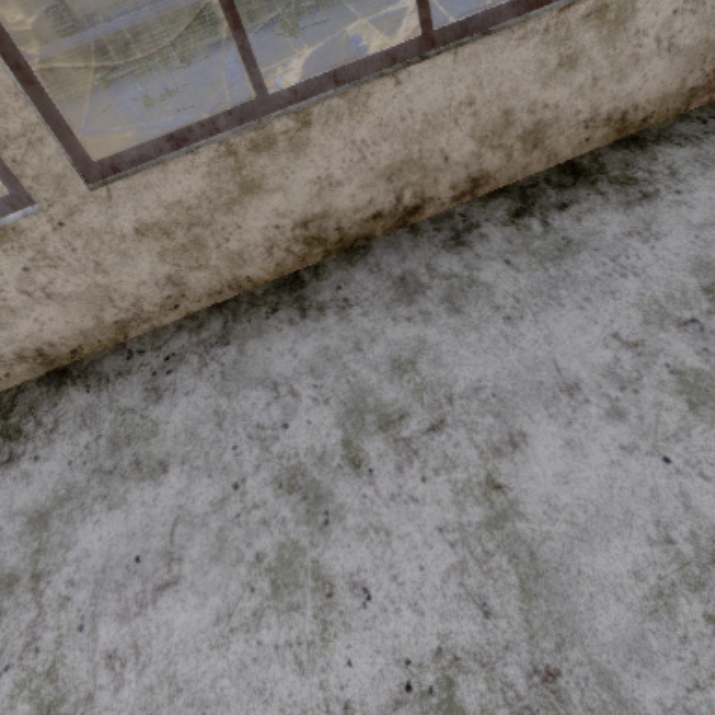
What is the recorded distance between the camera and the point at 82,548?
2291 mm

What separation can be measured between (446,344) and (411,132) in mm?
945

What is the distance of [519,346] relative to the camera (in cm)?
235

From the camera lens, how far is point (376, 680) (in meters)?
1.83

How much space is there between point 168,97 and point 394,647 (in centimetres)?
1623

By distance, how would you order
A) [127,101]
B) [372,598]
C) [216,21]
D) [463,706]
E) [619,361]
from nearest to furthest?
[463,706], [372,598], [619,361], [127,101], [216,21]

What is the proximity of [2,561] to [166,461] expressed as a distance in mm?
672

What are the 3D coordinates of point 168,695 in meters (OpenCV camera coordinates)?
(-0.57, 0.98, 1.94)

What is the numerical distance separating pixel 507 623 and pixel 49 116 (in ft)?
7.38

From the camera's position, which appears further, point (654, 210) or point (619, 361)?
point (654, 210)

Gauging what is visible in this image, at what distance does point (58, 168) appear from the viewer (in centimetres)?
215

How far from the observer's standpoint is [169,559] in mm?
2185

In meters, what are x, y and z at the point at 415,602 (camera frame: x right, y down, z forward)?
(0.17, 0.71, 1.92)

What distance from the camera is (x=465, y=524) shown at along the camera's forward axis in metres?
2.02

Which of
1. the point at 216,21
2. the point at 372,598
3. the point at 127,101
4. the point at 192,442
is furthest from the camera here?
the point at 216,21

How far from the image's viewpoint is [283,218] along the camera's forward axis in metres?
2.64

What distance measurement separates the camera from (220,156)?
2323 mm

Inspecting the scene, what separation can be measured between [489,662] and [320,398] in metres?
1.06

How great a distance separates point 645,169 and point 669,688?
6.93ft

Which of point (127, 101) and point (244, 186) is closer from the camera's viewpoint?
point (244, 186)

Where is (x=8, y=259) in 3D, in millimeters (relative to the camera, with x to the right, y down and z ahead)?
(-1433, -415, 2377)

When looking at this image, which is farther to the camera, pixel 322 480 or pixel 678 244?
pixel 678 244

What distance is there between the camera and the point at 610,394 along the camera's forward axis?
215 cm
